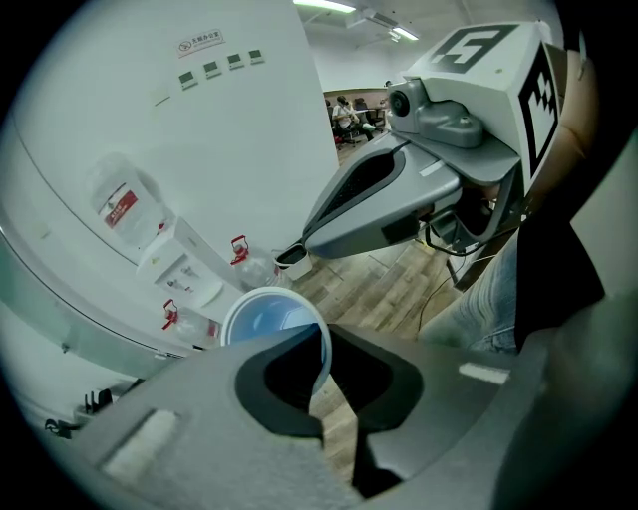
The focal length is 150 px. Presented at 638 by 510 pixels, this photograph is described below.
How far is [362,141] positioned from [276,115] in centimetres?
332.0

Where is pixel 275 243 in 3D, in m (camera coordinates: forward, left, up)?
(1.223, 0.381, 0.075)

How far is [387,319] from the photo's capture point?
0.865m

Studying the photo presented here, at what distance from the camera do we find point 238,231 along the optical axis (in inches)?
38.13

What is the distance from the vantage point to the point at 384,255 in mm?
1164

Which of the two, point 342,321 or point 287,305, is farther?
point 342,321

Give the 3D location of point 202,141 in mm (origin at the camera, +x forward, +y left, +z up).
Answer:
(566, 630, 590)

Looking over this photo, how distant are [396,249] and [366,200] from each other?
1.236 m

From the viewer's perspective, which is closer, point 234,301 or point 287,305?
point 287,305

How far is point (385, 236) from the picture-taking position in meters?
0.078

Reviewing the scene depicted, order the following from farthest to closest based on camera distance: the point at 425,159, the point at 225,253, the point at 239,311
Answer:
1. the point at 225,253
2. the point at 239,311
3. the point at 425,159

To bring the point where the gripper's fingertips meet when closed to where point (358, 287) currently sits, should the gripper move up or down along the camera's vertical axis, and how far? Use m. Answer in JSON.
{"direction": "down", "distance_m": 0.201}

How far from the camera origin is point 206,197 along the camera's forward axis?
73.0 centimetres

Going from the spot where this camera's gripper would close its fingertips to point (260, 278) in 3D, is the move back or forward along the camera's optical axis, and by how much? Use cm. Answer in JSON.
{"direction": "forward", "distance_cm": 82.5}

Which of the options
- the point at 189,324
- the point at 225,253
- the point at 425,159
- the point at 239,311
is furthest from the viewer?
the point at 225,253

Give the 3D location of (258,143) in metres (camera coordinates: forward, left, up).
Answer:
(0.760, 0.380, 0.662)

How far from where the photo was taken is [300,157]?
0.976m

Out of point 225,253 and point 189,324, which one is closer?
point 189,324

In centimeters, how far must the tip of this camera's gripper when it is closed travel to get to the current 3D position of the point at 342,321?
92.6

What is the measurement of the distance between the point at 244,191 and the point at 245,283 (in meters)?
0.657

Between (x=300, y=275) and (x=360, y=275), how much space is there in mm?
481

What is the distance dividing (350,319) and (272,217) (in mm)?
909

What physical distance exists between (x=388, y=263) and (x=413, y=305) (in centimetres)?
36.5

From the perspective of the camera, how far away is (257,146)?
76.6 cm

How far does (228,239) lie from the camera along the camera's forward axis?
947 mm

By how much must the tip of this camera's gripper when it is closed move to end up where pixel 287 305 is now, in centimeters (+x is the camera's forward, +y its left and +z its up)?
(1.6, 3.7, 0.7)

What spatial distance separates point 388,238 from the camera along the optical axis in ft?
0.262
